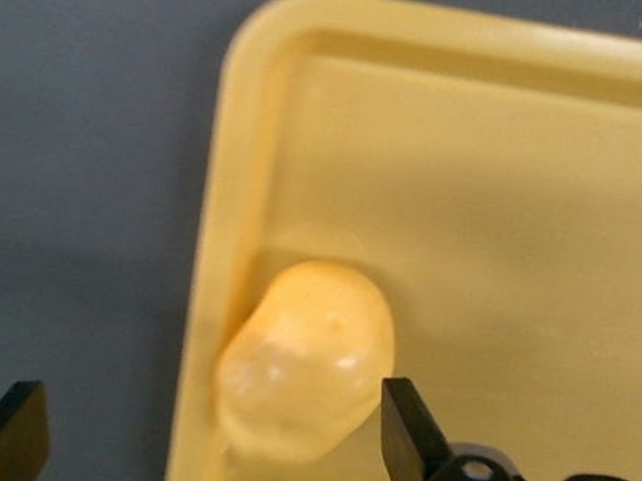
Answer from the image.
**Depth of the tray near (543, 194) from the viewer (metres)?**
0.250 metres.

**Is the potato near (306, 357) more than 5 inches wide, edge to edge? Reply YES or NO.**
NO.

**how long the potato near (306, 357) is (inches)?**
3.6 inches.

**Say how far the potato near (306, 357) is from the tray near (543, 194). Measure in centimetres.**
12.7 centimetres.

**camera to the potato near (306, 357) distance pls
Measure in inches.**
8.8 inches.

